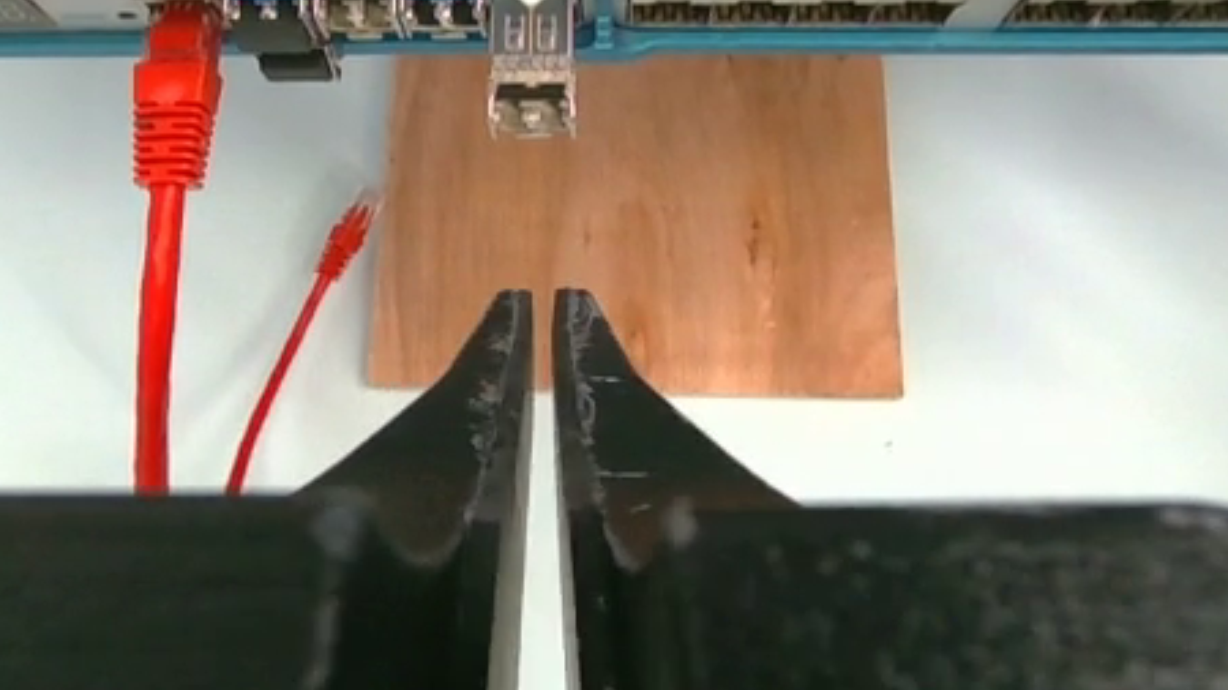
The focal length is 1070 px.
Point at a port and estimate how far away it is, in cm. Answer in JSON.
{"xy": [443, 9], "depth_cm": 17.4}
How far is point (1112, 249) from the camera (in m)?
0.448
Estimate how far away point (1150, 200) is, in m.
0.452
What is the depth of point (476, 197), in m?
0.463
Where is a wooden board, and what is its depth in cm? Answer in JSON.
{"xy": [716, 200], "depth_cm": 45.5}
